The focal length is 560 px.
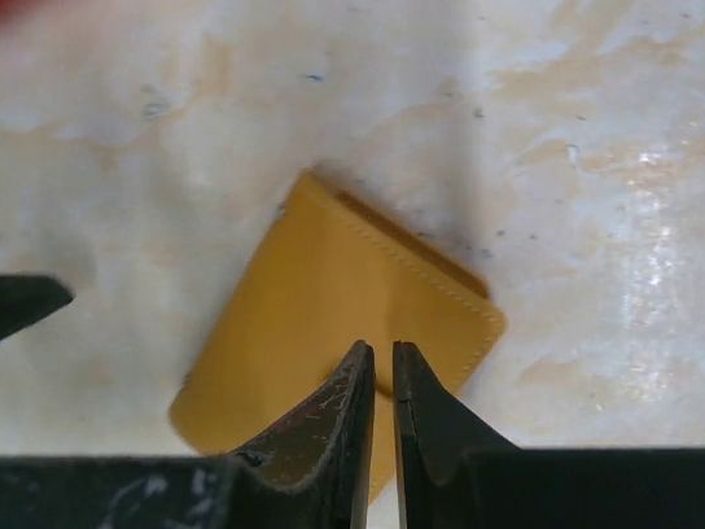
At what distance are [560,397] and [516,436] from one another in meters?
0.021

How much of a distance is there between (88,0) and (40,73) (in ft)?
0.105

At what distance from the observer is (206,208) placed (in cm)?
20.0

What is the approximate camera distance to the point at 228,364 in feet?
0.636

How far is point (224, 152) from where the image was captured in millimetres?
194

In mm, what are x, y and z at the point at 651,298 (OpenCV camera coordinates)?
(92, 11, 165)

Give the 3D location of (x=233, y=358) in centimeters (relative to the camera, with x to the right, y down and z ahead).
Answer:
(-3.9, 3.2, 19.2)

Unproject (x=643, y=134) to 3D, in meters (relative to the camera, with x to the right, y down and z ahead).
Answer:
(0.085, -0.038, 0.156)

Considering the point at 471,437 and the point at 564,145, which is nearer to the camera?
the point at 471,437

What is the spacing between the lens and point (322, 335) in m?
0.177

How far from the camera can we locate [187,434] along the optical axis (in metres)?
0.205

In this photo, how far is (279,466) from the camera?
0.072m

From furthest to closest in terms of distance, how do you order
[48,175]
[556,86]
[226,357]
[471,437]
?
[48,175] → [226,357] → [556,86] → [471,437]

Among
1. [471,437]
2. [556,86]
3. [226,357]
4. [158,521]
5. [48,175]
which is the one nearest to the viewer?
[158,521]

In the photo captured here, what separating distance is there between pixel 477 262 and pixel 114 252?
0.132 meters

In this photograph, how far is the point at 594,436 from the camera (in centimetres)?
17.8

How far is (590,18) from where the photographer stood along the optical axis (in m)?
0.154

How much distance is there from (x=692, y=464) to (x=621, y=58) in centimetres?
15.2

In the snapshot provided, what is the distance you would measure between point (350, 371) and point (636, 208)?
0.103 metres

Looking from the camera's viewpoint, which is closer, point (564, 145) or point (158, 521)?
point (158, 521)

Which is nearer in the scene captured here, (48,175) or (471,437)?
(471,437)

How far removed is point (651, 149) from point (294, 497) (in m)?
0.153

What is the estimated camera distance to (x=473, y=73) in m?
0.166
